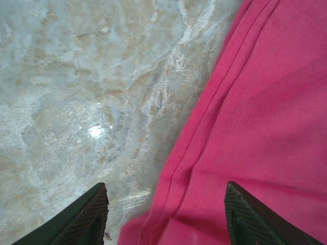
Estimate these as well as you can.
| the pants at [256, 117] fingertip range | 14.8 cm |
